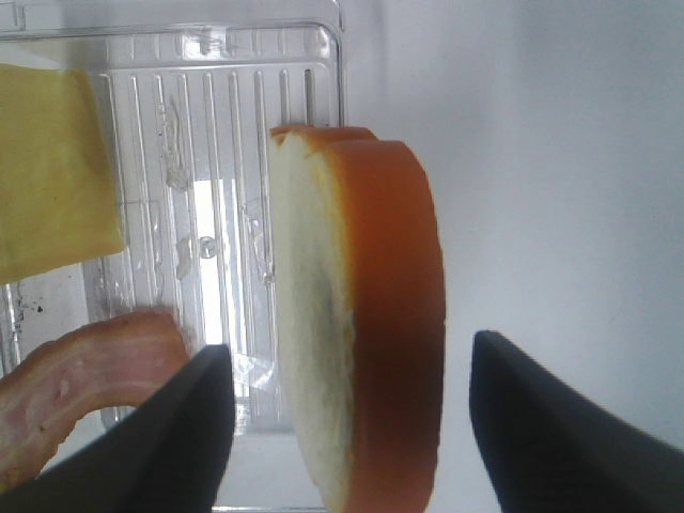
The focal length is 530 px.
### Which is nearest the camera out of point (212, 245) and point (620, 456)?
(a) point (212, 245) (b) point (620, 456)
b

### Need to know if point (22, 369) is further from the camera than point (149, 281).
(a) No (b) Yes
a

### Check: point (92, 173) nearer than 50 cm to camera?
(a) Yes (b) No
a

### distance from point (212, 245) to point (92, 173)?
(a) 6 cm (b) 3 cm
a

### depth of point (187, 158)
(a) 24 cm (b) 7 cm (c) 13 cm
a

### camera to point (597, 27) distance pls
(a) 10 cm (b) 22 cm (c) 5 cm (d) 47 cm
b

